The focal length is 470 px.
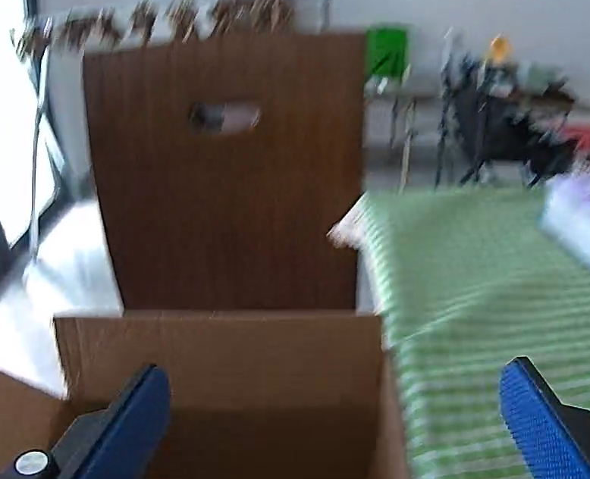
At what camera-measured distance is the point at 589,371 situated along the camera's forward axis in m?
0.28

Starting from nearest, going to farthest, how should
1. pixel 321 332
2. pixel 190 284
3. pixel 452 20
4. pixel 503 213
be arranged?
pixel 321 332, pixel 503 213, pixel 190 284, pixel 452 20

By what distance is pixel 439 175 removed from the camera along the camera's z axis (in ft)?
7.06

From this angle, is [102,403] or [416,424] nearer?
[416,424]

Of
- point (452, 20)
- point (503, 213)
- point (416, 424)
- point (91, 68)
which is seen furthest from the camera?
point (452, 20)

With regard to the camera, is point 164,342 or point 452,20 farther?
point 452,20

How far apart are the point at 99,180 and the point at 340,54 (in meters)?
0.37

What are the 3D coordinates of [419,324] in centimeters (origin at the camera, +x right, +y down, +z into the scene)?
(9.5, 6.5, 34.7)

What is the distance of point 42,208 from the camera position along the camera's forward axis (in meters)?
2.05

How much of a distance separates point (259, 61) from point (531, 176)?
1327 millimetres

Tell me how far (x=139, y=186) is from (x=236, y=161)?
0.14 metres

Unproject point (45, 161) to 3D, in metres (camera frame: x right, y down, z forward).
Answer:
(-1.250, -0.383, 2.072)

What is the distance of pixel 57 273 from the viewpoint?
1754 mm

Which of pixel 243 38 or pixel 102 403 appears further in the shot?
pixel 243 38

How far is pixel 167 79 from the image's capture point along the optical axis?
1.938 feet

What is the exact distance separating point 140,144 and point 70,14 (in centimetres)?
130.4

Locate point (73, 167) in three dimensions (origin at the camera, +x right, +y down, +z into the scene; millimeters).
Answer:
(-1201, -380, 2305)

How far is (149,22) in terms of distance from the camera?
174.2cm

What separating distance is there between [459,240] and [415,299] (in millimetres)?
111

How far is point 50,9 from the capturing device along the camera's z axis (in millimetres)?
1868

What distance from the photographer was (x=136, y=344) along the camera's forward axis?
0.39 m

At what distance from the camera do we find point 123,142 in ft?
1.98

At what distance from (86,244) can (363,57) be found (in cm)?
171.8
